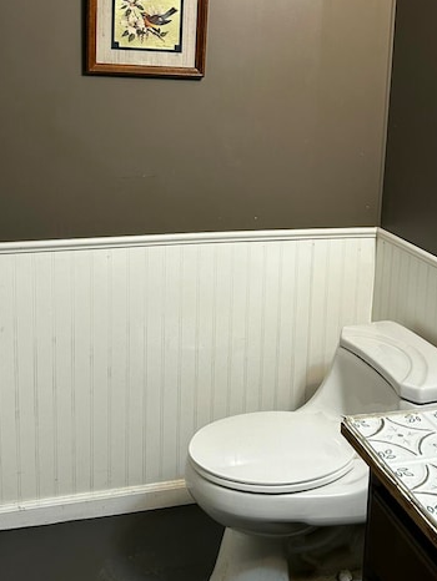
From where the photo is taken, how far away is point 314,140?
247 centimetres

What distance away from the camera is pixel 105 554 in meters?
2.43

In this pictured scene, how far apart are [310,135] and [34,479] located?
1.38 m

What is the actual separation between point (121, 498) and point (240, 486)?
2.52ft

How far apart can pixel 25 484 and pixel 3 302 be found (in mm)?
593

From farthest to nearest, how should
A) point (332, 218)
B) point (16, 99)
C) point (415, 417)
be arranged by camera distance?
1. point (332, 218)
2. point (16, 99)
3. point (415, 417)

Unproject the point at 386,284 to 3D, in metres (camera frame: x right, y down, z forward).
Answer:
(0.56, -0.02, 2.59)

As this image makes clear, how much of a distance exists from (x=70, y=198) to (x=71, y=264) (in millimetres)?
202

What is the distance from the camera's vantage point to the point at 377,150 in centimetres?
253

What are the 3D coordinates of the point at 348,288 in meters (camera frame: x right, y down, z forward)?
(0.44, -0.01, 2.66)

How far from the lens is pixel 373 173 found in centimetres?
255

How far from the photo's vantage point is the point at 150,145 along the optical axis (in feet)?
7.65

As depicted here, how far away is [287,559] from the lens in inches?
89.0

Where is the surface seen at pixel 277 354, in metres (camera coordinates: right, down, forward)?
(0.20, 0.21, 2.65)

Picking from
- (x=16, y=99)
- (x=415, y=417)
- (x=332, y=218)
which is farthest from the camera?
(x=332, y=218)

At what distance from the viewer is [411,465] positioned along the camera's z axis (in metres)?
1.31

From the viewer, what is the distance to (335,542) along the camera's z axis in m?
2.29

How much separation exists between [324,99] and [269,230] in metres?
0.46

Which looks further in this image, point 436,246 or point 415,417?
point 436,246

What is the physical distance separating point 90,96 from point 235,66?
0.45 metres

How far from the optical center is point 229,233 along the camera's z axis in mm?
2482

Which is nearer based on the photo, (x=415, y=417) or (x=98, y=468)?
(x=415, y=417)

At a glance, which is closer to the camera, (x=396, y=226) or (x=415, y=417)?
(x=415, y=417)
